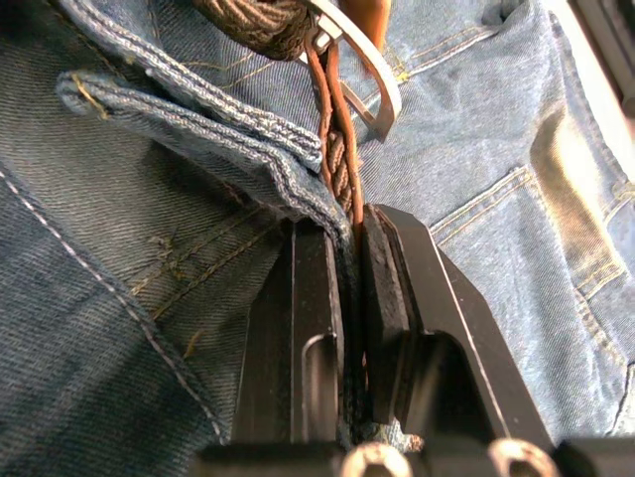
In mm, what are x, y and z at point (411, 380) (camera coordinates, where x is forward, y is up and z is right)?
(63, -24, 15)

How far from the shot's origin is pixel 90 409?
81 mm

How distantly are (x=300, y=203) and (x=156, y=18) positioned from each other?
8.7 cm

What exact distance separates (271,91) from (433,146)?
84 millimetres

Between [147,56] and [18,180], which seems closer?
[147,56]

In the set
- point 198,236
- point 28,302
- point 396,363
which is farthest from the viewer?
point 198,236

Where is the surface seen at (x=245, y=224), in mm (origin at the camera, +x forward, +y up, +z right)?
(112, 3, -21)

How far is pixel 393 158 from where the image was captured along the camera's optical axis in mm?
164

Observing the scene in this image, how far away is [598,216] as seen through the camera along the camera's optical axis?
0.234 m

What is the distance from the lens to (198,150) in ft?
0.256

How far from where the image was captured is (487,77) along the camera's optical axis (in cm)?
22.3

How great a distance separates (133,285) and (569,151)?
10.64 inches

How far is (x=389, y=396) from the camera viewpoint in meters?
0.065

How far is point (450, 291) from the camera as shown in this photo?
65 millimetres

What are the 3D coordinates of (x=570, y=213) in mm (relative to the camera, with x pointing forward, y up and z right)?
(233, 12, 152)

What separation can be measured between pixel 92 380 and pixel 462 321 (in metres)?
0.077

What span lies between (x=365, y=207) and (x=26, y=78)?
8.9cm

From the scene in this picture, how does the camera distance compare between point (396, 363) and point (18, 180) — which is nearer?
point (396, 363)

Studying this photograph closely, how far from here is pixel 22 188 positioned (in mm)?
89

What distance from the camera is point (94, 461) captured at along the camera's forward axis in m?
0.079

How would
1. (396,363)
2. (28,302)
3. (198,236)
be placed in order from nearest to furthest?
(396,363) → (28,302) → (198,236)

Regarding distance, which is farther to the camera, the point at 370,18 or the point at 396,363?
the point at 370,18

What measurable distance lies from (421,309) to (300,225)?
31mm
